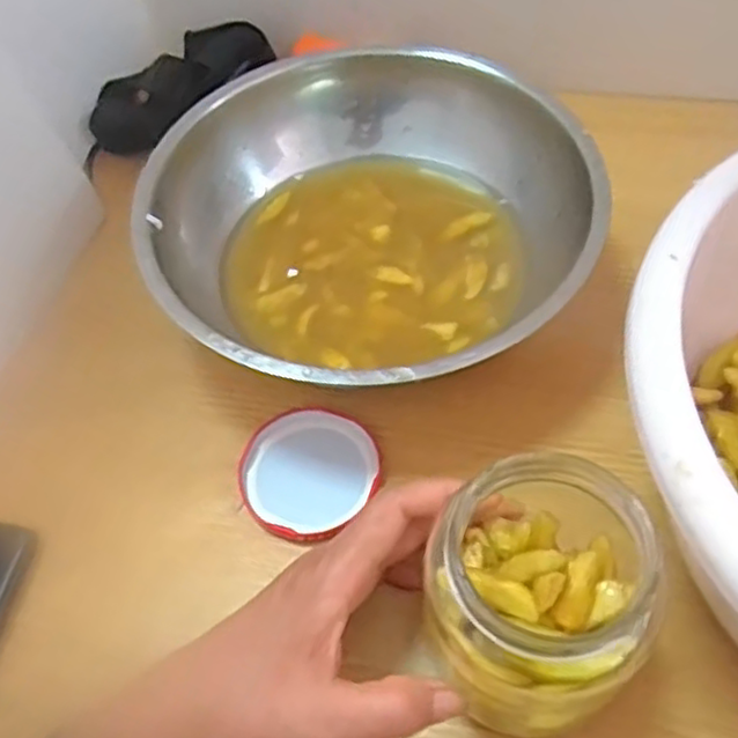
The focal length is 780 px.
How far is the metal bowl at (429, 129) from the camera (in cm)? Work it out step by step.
Edges: (132, 216), (610, 216)
Actual size: about 27.0 cm
Size in the image = 610 - 132 = 478 px
Distance = focal length * actual size / size in the image = 780 * 27.0 / 478 = 44.1 cm
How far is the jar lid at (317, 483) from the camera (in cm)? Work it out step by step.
Edges: (238, 475), (381, 475)
Actual size: about 7.3 cm
Size in the image = 381 - 238 = 143 px
Distance = focal length * actual size / size in the image = 780 * 7.3 / 143 = 39.8 cm
